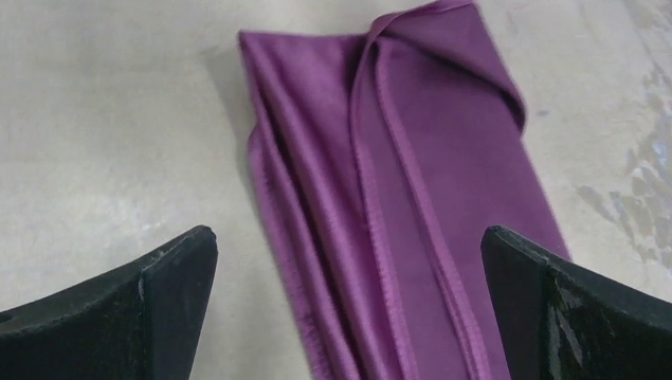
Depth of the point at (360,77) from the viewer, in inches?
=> I'd estimate 9in.
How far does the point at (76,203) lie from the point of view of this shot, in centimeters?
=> Maybe 19cm.
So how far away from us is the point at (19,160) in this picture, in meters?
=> Roughly 0.19m.
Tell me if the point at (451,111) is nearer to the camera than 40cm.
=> Yes.
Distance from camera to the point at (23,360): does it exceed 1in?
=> Yes.
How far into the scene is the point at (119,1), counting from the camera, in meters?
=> Somewhere near 0.22m.
